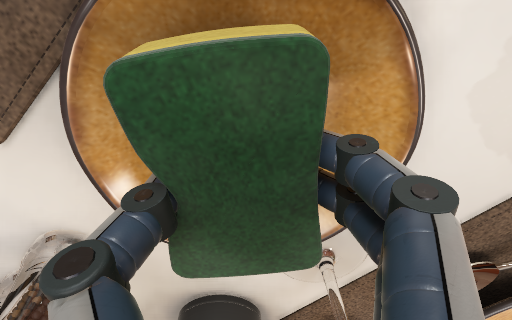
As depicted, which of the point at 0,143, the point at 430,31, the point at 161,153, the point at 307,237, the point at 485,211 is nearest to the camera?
the point at 161,153

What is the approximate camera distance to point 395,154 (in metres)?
0.153

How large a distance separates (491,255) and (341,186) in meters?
0.215

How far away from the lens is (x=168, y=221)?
0.327ft

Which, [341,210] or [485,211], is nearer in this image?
[341,210]

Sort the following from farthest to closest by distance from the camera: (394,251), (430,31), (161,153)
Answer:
1. (430,31)
2. (161,153)
3. (394,251)

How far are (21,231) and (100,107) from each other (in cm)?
13.6

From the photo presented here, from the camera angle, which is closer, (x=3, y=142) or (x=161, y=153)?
(x=161, y=153)

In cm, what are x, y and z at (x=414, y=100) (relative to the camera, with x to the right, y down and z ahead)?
(7.4, -2.8, 13.6)

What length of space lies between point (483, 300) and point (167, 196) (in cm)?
31.8

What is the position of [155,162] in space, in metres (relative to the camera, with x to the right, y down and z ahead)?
(-0.033, 0.001, 0.095)

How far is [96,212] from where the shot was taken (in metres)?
0.199

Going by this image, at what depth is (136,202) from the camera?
0.095m

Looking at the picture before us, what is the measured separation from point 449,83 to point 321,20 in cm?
8.7

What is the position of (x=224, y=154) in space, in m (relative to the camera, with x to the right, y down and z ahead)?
(-0.010, -0.002, 0.094)

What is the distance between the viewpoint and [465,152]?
185 mm

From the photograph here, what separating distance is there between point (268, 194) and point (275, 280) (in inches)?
6.69

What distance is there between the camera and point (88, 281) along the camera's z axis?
0.070 metres

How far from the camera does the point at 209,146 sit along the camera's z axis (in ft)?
0.304

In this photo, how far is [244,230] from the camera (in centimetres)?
11.2

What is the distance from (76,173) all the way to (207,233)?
0.118 meters

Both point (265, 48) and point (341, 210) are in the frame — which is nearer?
point (265, 48)

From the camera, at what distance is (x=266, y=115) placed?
88mm
